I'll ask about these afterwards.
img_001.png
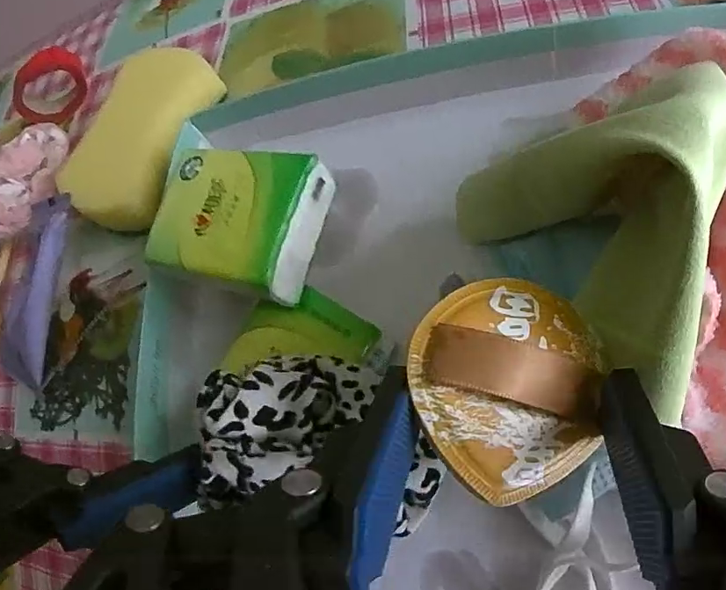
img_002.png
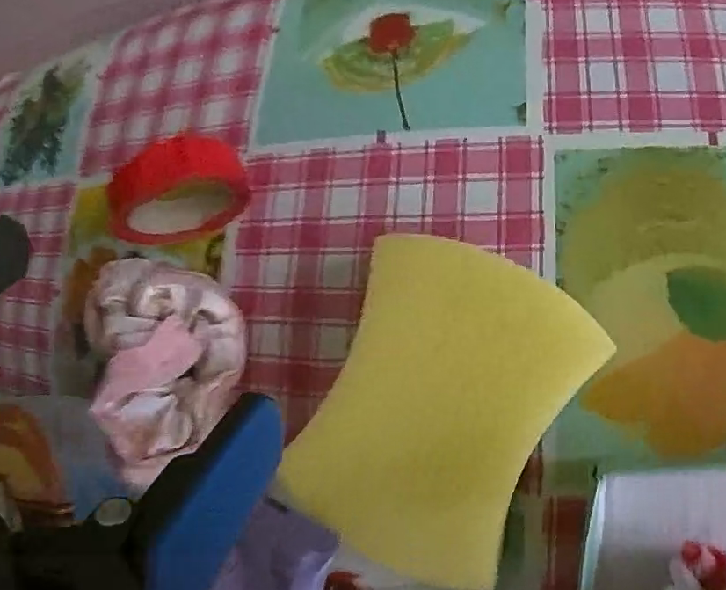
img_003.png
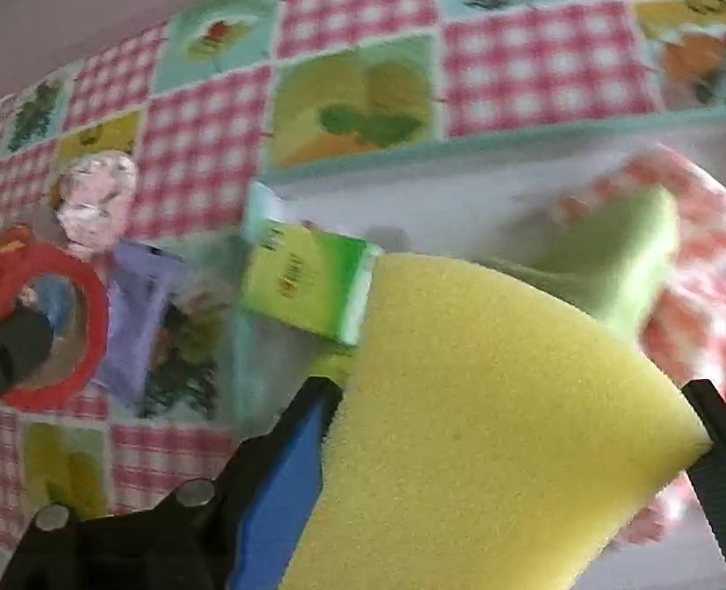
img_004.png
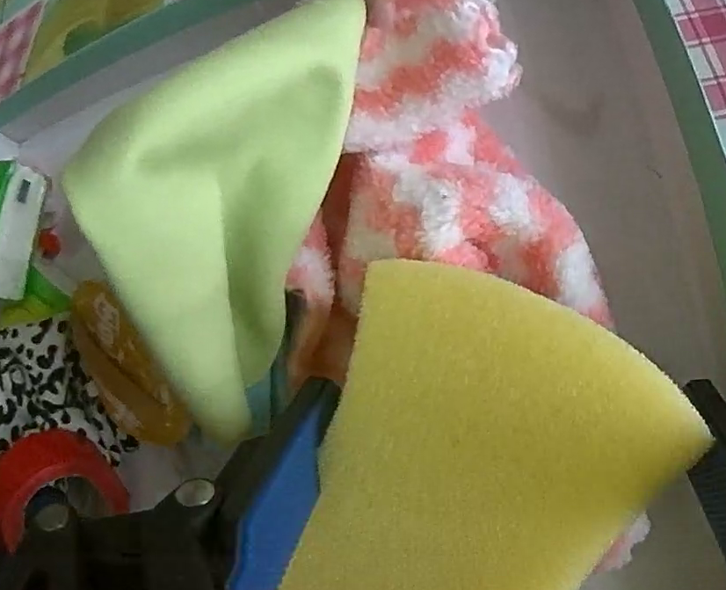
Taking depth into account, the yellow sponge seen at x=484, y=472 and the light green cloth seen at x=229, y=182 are 3.0 inches apart.
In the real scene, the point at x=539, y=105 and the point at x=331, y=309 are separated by 3.2 inches, point to point.
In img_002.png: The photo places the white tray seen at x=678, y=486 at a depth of 5.4 inches.
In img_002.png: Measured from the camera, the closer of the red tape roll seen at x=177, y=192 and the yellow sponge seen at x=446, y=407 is the yellow sponge.
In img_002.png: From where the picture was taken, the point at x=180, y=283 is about 7.9 inches away.
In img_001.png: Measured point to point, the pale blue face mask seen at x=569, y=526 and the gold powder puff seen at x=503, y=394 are 2.6 inches apart.
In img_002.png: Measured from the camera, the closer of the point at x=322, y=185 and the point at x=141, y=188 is the point at x=141, y=188.
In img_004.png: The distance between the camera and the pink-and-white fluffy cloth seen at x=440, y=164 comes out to 4.8 inches.
